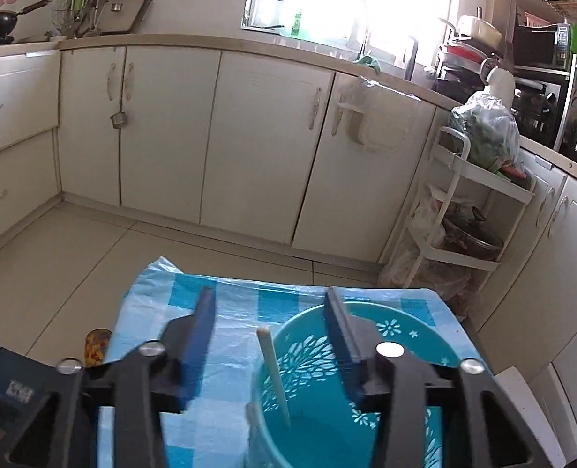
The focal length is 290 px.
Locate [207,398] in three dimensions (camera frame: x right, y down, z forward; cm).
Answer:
(-7.4, 16.0, 23.8)

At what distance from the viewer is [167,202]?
1.062m

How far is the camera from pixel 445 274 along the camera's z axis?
94.6cm

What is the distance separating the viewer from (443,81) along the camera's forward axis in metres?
1.082

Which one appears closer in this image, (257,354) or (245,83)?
(257,354)

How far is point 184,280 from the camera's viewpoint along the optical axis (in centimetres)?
35.3

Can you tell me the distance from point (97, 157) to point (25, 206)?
400mm

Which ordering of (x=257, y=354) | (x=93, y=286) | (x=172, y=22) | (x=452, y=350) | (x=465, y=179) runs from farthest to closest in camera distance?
(x=172, y=22), (x=465, y=179), (x=93, y=286), (x=257, y=354), (x=452, y=350)

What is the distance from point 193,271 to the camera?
3.245 feet

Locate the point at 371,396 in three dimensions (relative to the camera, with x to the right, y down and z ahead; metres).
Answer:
(0.023, 0.043, 0.066)

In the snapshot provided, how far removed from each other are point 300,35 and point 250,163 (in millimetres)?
814

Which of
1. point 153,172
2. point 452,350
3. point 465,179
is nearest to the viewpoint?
point 452,350

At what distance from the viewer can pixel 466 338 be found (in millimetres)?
373

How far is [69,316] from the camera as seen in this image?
0.659 m

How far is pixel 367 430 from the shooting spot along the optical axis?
0.638 feet

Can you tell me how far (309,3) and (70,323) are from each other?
1.689 metres

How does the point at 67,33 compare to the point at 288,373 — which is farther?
the point at 67,33

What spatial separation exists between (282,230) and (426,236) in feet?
1.740

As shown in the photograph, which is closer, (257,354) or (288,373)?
(288,373)

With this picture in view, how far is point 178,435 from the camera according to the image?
196 mm

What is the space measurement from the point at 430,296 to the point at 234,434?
1.248 feet

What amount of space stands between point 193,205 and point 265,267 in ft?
1.200

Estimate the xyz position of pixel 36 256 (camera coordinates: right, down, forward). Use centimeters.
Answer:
(-94.5, 9.9, 77.8)
